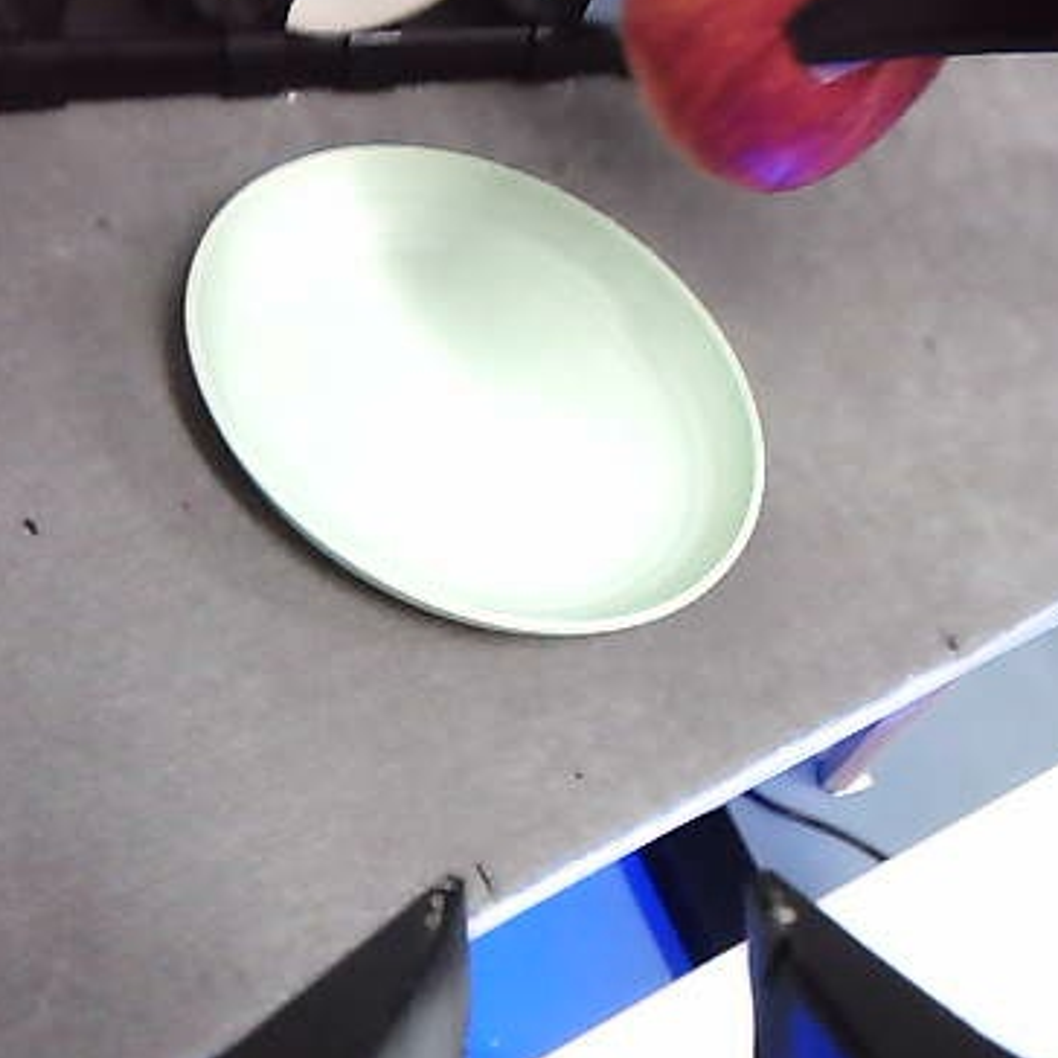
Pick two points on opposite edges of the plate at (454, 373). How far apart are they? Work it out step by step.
True size: about 19.9 cm
Edges: (199, 253), (751, 528)
Apparent size = sqrt((751 - 199)^2 + (528 - 253)^2) = 617 px
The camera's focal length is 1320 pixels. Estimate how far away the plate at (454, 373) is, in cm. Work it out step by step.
Distance = focal length * true size / apparent size = 1320 * 19.9 / 617 = 42.6 cm
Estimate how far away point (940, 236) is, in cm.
63.5
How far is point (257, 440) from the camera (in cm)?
40.4
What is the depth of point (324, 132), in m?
0.50
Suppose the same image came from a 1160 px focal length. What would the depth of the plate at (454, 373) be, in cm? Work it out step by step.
Distance = focal length * true size / apparent size = 1160 * 19.9 / 617 = 37.4 cm
